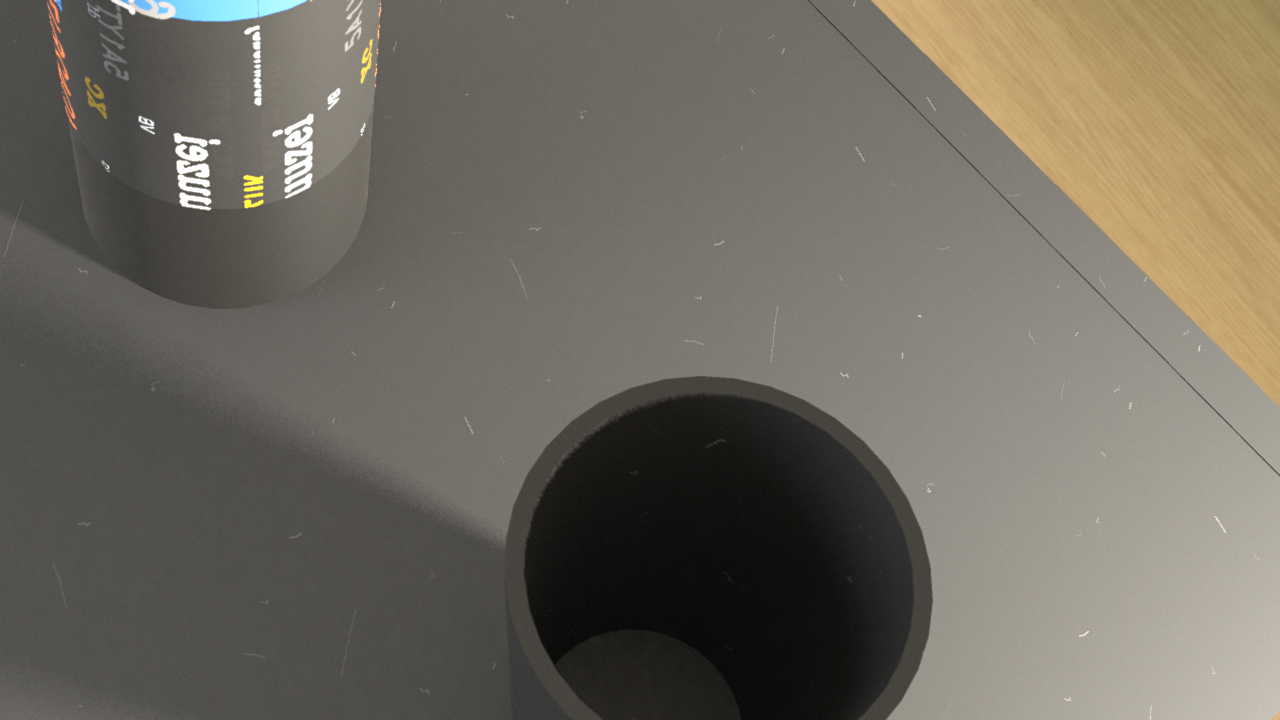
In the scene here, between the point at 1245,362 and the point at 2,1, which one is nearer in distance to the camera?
the point at 2,1

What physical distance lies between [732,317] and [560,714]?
0.496 ft

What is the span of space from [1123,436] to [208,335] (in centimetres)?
19.5

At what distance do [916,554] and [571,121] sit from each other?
0.555 ft

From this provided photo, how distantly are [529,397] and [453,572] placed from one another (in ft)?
0.138

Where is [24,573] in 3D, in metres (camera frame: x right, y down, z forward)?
(-0.118, 0.041, 0.388)

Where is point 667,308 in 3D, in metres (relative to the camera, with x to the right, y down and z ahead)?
(0.006, -0.011, 0.436)

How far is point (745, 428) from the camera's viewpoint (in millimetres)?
335

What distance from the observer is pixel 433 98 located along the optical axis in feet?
1.481

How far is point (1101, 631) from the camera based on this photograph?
16.43 inches

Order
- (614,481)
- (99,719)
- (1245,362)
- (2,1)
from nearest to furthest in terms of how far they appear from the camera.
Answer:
(614,481), (99,719), (2,1), (1245,362)

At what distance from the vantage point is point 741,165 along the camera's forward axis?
0.456m

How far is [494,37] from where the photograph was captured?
0.461m

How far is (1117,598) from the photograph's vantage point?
16.59 inches

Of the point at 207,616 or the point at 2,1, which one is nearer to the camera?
the point at 207,616

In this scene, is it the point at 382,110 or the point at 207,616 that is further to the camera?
the point at 382,110

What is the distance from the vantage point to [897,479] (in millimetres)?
426

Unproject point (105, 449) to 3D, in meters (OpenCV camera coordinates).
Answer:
(-0.106, 0.018, 0.402)

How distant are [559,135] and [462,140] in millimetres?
22

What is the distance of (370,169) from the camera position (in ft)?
1.446

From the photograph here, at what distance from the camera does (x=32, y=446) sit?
1.313 ft

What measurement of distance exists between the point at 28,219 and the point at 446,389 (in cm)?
9.4

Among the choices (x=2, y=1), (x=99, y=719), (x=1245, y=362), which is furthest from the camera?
(x=1245, y=362)
